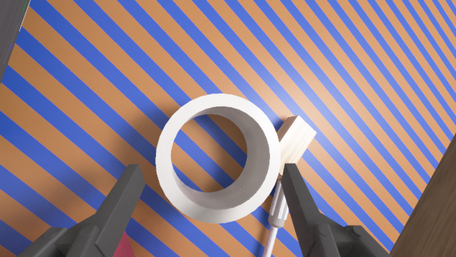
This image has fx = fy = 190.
How far forward must the end effector still travel before its fingertips draw level with pixel (147, 13)?
5 inches from the fingertips.
How far forward must the end effector still travel before its fingertips draw level with pixel (97, 116)?
2 inches from the fingertips.
Is the fingertip distance to the block located at (293, 140) shorter than 8 inches?
Yep
